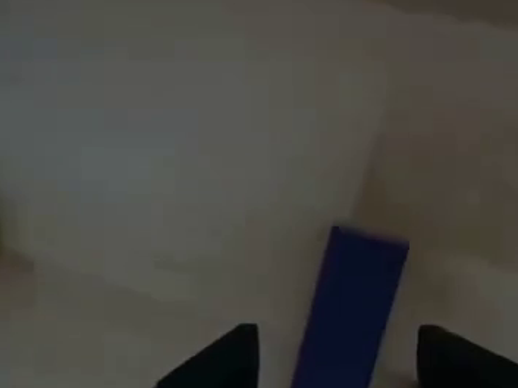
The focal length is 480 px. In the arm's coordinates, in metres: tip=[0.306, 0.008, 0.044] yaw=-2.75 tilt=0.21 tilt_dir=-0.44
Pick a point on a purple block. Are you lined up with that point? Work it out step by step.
Purple block: at (341, 340)
Going straight down, the gripper lands at: (348, 293)
Error right in the picture ≈ -0.002 m
Error up in the picture ≈ -0.015 m
Picture right, in the arm's axes = (cos(yaw), sin(yaw)) = (cos(-2.75), sin(-2.75)) = (-0.924, -0.382)
Picture up, in the arm's axes = (-sin(yaw), cos(yaw)) = (0.382, -0.924)
Move = error right * picture right + error up * picture up = -0.002 * (-0.924, -0.382) + (-0.015) * (0.382, -0.924) = (-0.004, 0.015) m
New position = tip + move = (0.306, 0.008) + (-0.004, 0.015) = (0.302, 0.023) m
Distance to move = sqrt((-0.004)^2 + 0.015^2) = 0.016 m
Lined up (within 0.02 m)? 0.016 < 0.02, so yes
